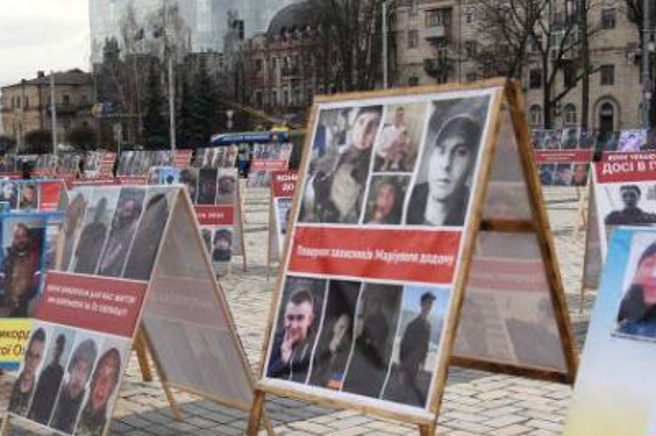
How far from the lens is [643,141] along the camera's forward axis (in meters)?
35.7

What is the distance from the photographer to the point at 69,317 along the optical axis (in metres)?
5.61

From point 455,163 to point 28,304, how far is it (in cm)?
409

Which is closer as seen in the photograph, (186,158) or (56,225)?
(56,225)

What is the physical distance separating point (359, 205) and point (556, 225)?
15.0 m

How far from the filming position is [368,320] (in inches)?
180

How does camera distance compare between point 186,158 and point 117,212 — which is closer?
point 117,212

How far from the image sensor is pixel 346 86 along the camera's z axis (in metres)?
58.6

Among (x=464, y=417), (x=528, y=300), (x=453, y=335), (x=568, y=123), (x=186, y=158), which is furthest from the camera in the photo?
(x=568, y=123)

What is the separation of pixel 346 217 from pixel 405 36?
2961 inches

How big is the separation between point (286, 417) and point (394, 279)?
241 centimetres

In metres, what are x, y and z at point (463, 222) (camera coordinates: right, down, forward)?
(0.56, 0.02, 4.34)

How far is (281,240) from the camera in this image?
45.9 feet

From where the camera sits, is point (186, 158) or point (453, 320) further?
point (186, 158)

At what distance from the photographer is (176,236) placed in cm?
577

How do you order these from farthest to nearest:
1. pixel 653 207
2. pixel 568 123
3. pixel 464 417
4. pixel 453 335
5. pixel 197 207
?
pixel 568 123 → pixel 197 207 → pixel 653 207 → pixel 464 417 → pixel 453 335

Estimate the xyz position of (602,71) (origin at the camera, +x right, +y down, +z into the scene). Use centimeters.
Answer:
(1767, -938, 6870)

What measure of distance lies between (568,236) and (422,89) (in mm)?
13101

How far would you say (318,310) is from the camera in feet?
15.6

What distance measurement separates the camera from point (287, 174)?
1394 cm

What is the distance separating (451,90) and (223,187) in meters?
10.5

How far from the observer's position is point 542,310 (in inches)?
197

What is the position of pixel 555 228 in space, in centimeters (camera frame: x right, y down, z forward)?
(398, 21, 1846)
